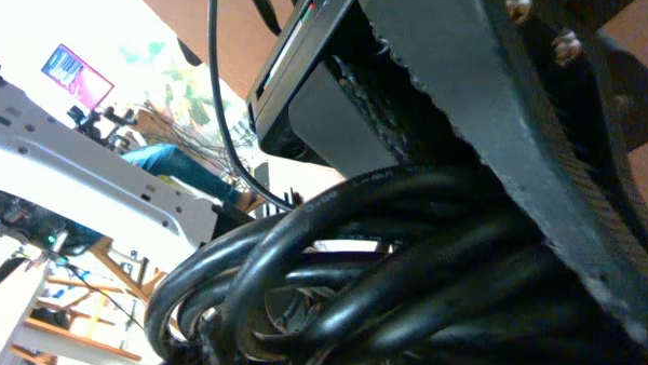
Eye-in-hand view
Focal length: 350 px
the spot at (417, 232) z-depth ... 2.5 inches
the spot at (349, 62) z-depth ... 3.2 inches
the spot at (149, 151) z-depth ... 67.1 inches
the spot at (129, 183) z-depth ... 11.4 inches
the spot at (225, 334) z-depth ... 2.6 inches
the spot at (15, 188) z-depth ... 10.4 inches
